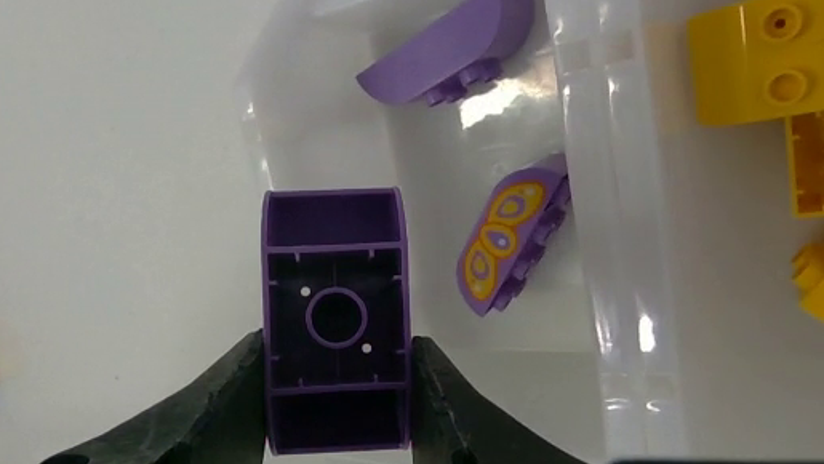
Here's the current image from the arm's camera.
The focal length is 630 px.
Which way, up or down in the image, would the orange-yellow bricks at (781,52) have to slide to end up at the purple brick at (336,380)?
Down

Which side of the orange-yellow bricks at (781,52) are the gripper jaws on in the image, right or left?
Left

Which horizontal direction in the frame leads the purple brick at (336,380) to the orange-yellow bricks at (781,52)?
Right

